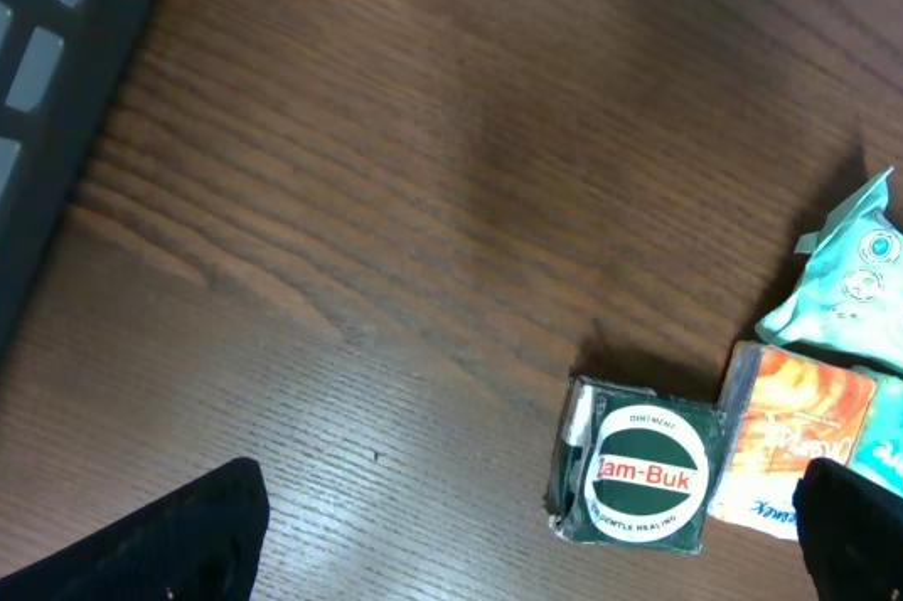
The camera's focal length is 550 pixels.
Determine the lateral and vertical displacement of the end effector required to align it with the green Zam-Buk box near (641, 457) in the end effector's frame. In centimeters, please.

To line the gripper up with the green Zam-Buk box near (641, 457) in its own frame, it should move 4.6 centimeters to the right and 7.8 centimeters down.

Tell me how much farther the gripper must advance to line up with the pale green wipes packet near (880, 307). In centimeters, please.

That'd be 11.9 centimeters.

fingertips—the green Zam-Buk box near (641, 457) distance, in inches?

Estimated at 5.1 inches.

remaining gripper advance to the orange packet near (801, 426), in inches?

4.1 inches along the approach axis.

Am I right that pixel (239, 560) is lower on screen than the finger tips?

Yes.

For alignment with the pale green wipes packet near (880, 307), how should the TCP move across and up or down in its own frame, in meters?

Move the gripper 0.139 meters to the right and 0.024 meters down.

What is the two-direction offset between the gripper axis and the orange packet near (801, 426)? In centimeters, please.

In the gripper's own frame, pointing the fingers straight at the orange packet near (801, 426) calls for a shift of 11.2 centimeters to the right and 7.1 centimeters down.

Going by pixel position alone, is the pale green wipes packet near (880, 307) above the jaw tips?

Yes.

